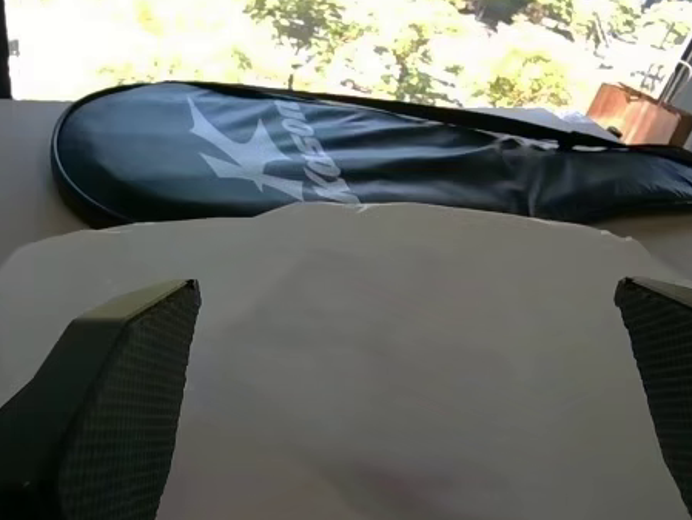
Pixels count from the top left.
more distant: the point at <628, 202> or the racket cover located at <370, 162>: The point at <628, 202>
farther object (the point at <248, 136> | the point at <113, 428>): The point at <248, 136>
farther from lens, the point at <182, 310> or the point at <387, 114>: The point at <387, 114>
